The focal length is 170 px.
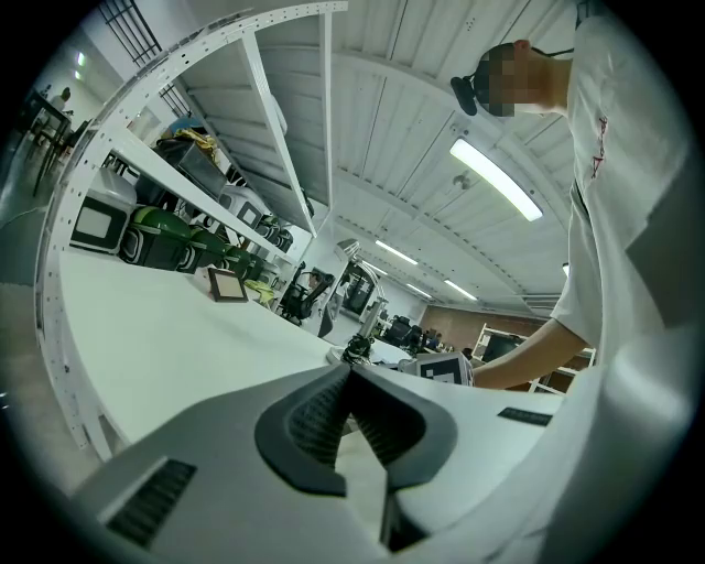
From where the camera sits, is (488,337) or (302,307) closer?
(302,307)

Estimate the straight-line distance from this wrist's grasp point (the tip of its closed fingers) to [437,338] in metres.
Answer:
5.14

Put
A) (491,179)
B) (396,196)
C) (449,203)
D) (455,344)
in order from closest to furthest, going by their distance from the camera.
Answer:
(491,179)
(449,203)
(396,196)
(455,344)

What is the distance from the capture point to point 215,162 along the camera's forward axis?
0.46m

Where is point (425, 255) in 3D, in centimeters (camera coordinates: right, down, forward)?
(189.4, -64.1, 403.6)

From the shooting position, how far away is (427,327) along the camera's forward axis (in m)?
4.80

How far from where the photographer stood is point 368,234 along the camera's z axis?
14.295 feet

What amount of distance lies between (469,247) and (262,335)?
3545mm

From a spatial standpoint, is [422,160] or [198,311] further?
[422,160]

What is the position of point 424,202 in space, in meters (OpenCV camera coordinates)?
(1.199, -1.288, 2.469)

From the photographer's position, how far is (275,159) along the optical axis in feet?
2.48

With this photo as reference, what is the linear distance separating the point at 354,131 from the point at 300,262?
189.9cm

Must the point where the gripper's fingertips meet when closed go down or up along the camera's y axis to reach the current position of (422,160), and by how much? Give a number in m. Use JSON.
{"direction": "up", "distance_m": 1.580}

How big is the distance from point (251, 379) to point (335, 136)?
9.312 ft

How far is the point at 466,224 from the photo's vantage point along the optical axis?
237.2 centimetres

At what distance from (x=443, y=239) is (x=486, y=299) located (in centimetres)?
249.4

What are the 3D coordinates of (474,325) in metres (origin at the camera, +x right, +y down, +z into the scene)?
(3.372, 1.264, 3.897)

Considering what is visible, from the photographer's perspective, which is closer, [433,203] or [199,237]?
[199,237]

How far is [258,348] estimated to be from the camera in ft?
1.10

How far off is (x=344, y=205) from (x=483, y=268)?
353.6 cm

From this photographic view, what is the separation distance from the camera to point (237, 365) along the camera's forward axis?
0.795 feet

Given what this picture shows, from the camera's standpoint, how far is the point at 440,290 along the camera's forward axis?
4.19 meters

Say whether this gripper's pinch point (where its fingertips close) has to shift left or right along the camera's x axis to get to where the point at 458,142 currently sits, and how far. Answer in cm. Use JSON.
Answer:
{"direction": "right", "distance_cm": 90.2}

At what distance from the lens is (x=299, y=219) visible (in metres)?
1.60

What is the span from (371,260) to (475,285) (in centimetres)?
294.6

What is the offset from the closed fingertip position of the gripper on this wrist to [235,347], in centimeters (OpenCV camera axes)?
(-24.7, 8.5, 17.4)

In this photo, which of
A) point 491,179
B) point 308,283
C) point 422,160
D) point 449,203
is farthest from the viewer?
point 308,283
